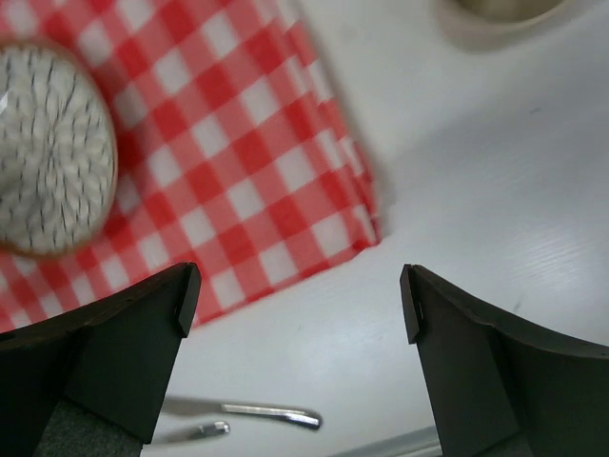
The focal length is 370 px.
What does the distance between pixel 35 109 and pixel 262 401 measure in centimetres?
36.9

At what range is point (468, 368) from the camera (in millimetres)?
90

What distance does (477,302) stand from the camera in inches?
4.06

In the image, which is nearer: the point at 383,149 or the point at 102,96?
the point at 383,149

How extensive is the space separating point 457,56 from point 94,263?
0.391 m

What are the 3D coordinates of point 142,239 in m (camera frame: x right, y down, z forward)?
(-0.168, 0.013, 0.366)

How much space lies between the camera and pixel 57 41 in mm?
347

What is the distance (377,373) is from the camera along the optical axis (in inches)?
13.53

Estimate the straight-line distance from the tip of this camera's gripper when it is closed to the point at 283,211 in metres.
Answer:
0.180

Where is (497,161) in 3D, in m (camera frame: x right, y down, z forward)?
(0.140, -0.049, 0.281)

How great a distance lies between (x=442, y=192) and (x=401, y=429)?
0.227m

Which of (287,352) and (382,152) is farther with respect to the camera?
(287,352)

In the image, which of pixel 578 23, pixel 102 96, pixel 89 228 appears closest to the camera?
pixel 578 23

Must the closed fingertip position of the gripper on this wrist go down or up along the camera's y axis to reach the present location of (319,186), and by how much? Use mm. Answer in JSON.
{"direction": "up", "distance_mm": 52}

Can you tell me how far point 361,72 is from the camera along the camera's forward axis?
29.2 centimetres

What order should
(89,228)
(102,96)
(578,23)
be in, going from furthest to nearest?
(89,228)
(102,96)
(578,23)

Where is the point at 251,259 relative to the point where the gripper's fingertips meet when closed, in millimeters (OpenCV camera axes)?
(-50, 11, 190)

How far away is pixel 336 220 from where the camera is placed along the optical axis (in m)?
0.311

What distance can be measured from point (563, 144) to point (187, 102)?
0.993 feet

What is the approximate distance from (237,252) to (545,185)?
10.14 inches

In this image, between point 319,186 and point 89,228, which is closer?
point 319,186

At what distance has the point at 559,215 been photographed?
27.8 cm

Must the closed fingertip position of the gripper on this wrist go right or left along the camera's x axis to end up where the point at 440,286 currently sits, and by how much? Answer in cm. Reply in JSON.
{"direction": "right", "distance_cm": 4.6}

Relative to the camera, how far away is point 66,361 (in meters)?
0.075

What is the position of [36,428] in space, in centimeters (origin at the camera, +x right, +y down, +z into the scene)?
(-5.1, 3.8, 6.8)

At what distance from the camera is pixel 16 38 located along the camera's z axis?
35.5 centimetres

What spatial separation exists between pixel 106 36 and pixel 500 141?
349 millimetres
